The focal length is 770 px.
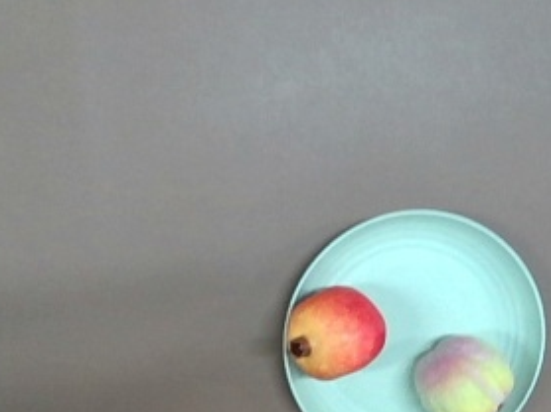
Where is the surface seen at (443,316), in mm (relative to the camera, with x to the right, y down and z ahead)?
(146, 96, 653)

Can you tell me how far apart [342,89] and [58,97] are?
0.233 m

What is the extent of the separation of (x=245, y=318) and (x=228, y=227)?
0.261ft

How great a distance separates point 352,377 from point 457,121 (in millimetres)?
236

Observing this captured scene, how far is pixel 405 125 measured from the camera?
0.648 metres

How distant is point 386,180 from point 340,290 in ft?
0.361

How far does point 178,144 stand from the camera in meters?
0.644

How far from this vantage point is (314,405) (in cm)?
64.0

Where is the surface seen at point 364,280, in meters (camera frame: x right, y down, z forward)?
(0.076, 0.065, 0.649)

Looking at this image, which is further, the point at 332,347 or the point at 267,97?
the point at 267,97

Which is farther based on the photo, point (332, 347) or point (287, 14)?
point (287, 14)

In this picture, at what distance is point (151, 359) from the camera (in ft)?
2.143

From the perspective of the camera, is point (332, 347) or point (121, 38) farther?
point (121, 38)

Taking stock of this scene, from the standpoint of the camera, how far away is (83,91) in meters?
0.639

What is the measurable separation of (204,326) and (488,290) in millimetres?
247

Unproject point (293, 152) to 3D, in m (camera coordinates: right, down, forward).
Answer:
(0.015, -0.043, 0.647)

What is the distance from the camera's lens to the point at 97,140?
0.641 meters

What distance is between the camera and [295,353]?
58.9 cm

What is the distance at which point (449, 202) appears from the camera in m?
0.654

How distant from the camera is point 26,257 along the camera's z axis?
64.4 centimetres
